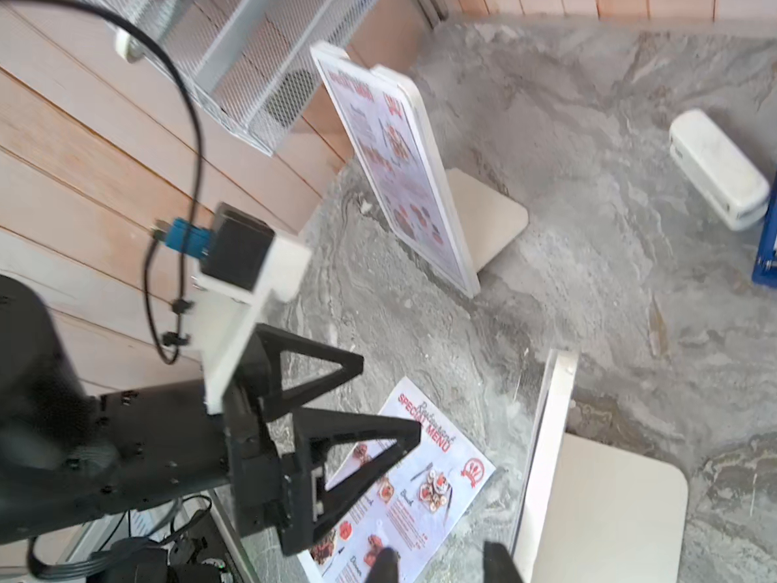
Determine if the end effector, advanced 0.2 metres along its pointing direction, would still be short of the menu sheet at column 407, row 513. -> yes
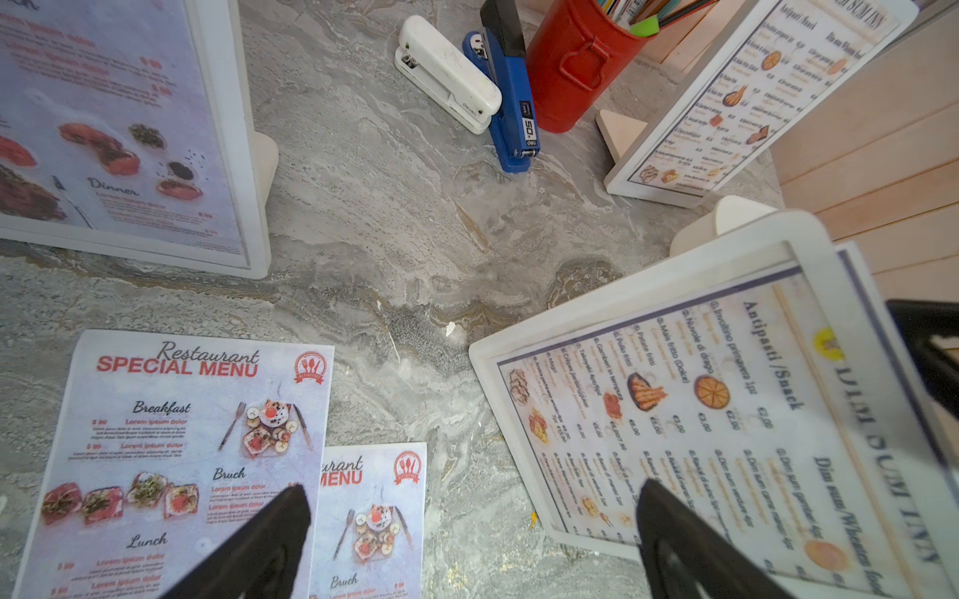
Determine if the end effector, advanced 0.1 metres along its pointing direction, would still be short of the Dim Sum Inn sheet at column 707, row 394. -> no
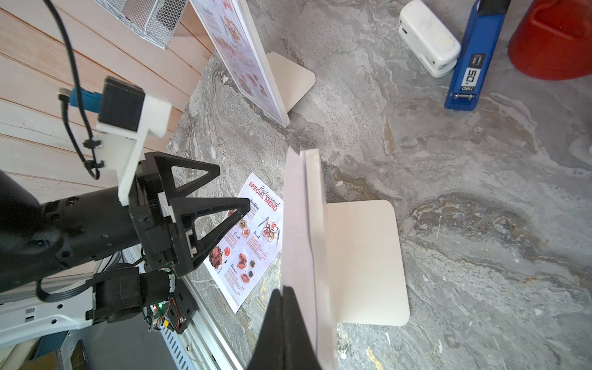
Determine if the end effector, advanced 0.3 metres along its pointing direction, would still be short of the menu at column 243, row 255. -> no
